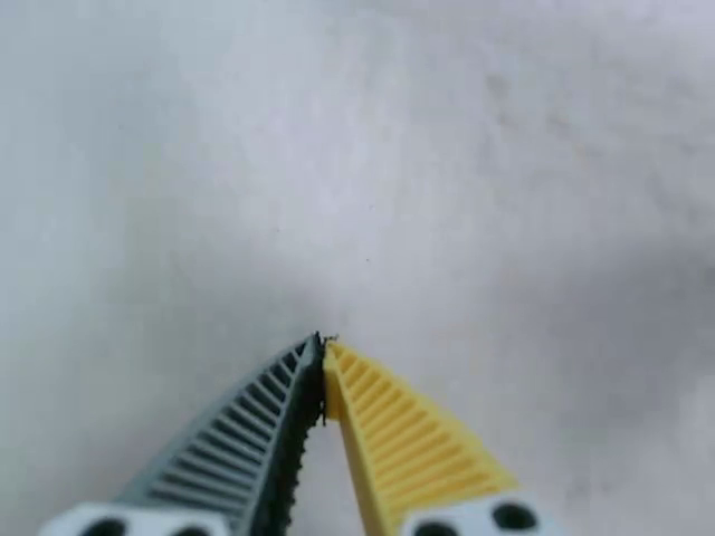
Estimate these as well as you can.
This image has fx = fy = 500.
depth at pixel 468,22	20.0 centimeters.
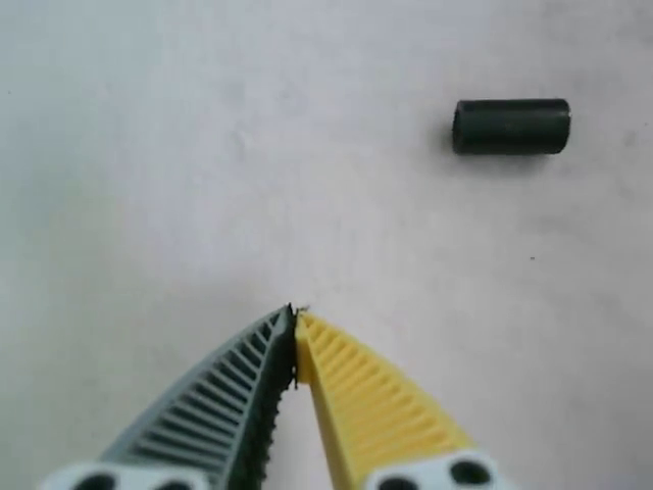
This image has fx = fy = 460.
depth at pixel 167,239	18.2 centimeters.
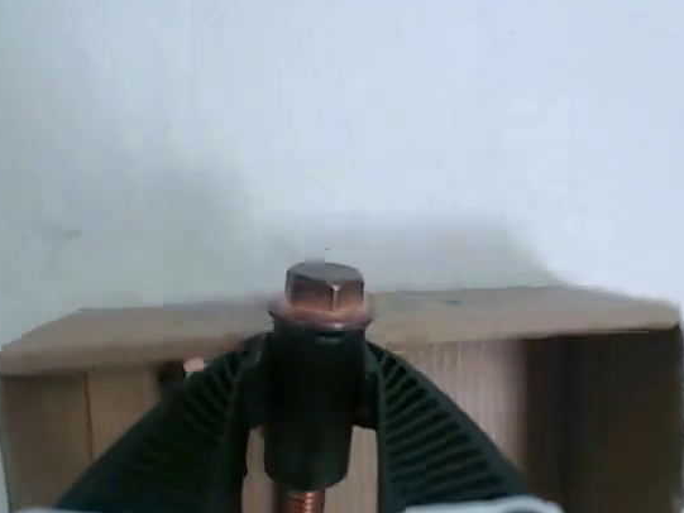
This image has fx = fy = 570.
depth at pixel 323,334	11.6 centimeters.
